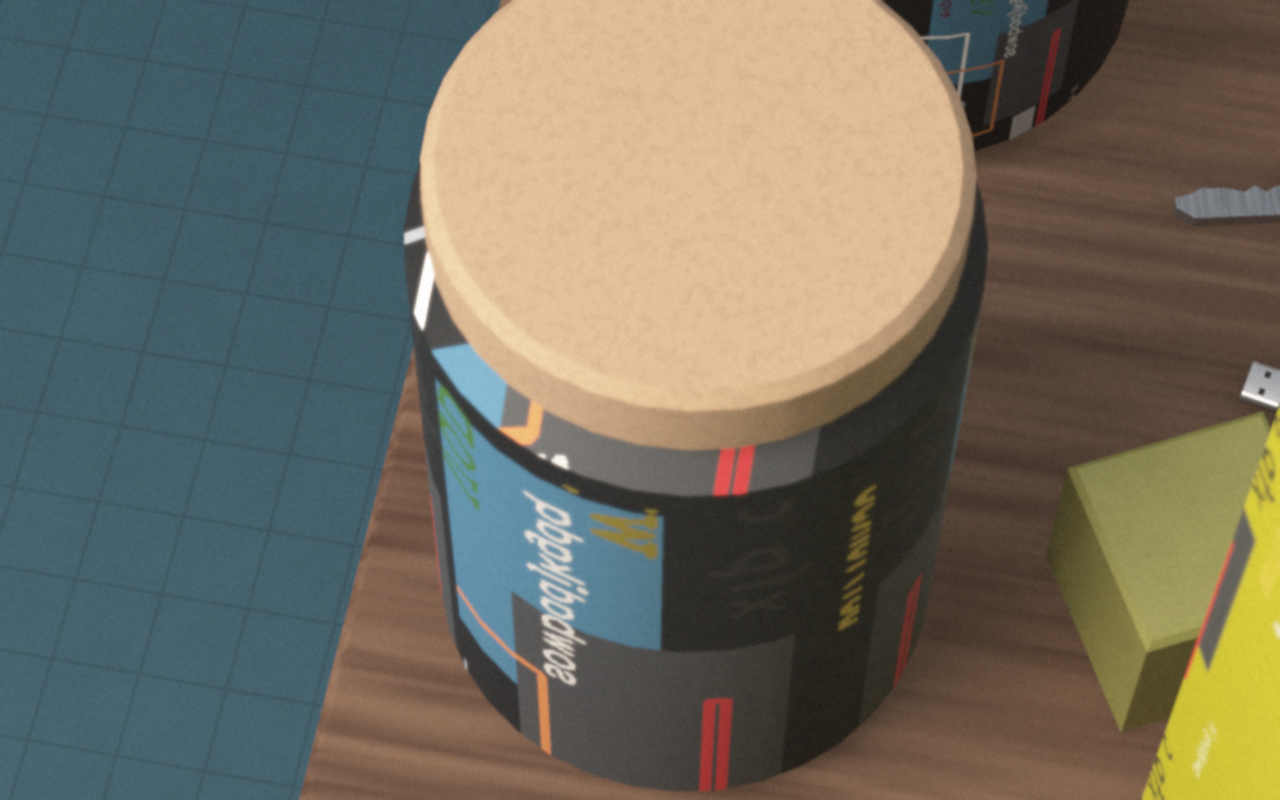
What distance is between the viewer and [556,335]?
449mm

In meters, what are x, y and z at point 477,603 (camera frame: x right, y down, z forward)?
(-0.025, 0.032, 0.528)

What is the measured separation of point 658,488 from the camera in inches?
18.10

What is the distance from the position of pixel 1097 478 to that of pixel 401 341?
0.780m

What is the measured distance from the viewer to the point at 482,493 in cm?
48.9

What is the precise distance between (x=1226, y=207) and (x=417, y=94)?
0.784 m

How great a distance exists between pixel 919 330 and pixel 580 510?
0.054 m

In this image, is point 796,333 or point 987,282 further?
point 987,282

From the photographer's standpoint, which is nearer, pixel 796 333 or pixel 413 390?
pixel 796 333

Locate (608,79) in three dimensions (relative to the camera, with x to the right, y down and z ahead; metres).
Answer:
(-0.004, -0.044, 0.468)

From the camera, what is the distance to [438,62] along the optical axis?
1.372m

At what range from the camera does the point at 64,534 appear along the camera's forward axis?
4.164ft

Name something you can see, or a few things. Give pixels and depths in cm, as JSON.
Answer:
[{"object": "cube", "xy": [1151, 556], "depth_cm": 54.1}]

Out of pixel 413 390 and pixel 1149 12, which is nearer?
pixel 413 390

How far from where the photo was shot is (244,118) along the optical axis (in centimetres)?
135.8

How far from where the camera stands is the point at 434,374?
47.6 centimetres

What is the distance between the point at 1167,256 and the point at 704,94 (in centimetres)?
16.6

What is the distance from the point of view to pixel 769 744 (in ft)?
1.773
